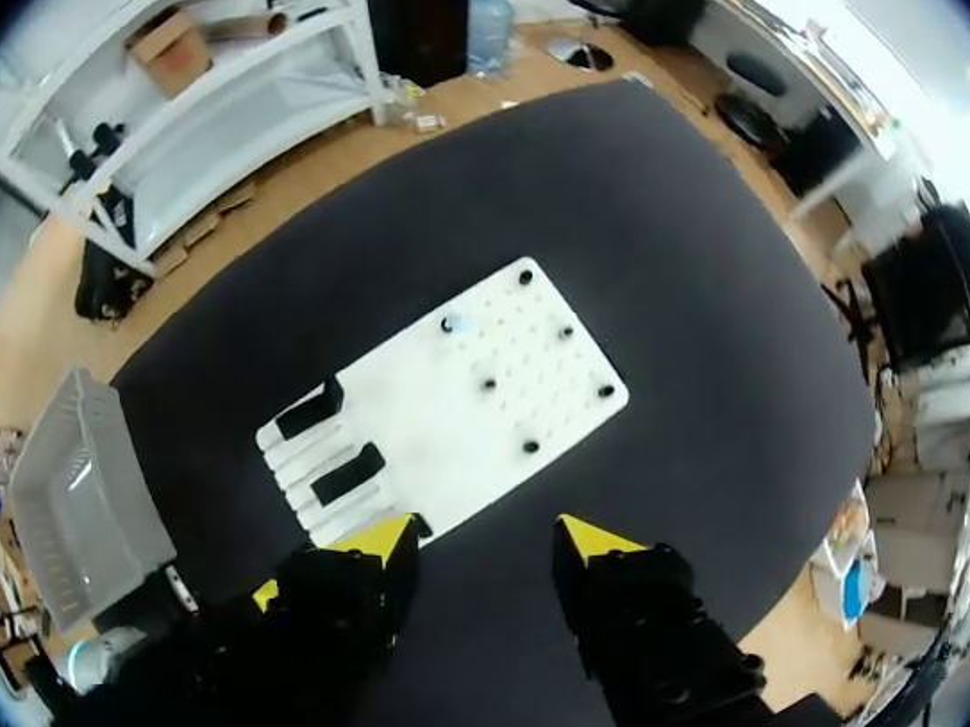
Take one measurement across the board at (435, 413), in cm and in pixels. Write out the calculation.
Actual size ≈ 16.0 cm
Endpoints: (386, 340), (493, 500)
Apparent size = √((493 − 386)² + (500 − 340)²) = 192 px
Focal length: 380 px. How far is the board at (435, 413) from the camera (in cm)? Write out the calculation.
Distance = focal length × actual size / apparent size = 380 × 16.0 / 192 = 31.7 cm
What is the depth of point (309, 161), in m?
1.14
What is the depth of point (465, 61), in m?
1.19
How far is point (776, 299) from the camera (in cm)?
36.7
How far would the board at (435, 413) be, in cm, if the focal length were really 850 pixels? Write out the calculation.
Distance = focal length × actual size / apparent size = 850 × 16.0 / 192 = 70.8 cm
